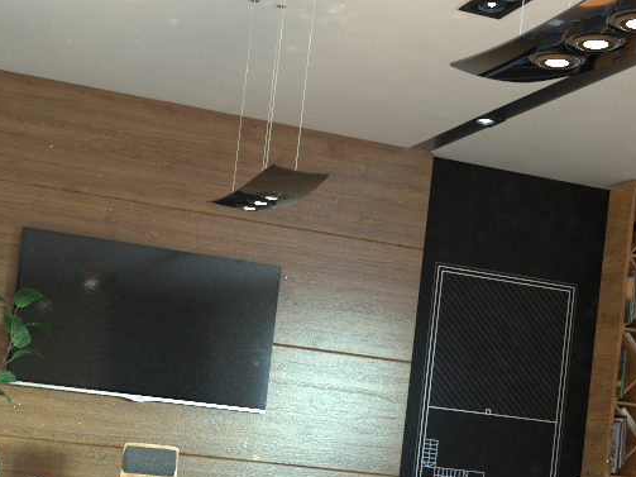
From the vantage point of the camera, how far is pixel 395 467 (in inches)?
357

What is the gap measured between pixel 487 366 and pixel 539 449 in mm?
870

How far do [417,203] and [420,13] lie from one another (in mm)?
3058

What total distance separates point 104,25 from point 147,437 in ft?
10.1

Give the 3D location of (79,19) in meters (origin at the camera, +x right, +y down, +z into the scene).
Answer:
(-1.49, -1.36, 7.08)

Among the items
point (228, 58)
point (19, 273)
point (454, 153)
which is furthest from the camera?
point (454, 153)

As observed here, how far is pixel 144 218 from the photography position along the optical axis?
8.55 m

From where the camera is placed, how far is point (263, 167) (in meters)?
8.94

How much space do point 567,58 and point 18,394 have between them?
5689mm

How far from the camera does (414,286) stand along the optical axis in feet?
30.5

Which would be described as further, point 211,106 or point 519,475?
point 519,475

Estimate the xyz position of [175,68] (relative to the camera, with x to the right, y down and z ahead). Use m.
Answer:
(-0.99, -1.17, 7.89)

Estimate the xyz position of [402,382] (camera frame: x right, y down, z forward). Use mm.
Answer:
(691, 1176, 9165)

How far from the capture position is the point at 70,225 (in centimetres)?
833

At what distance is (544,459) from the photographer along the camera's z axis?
31.7 feet

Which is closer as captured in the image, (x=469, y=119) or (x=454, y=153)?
(x=469, y=119)

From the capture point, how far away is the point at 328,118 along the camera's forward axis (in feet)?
28.8

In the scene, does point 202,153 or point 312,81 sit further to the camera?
point 202,153

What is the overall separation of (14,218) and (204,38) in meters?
2.10

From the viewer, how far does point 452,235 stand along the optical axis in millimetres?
9584

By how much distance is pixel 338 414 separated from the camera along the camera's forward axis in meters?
8.93

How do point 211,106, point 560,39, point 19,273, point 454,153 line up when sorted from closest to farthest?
point 560,39, point 19,273, point 211,106, point 454,153

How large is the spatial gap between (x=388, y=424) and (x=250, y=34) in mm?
3835
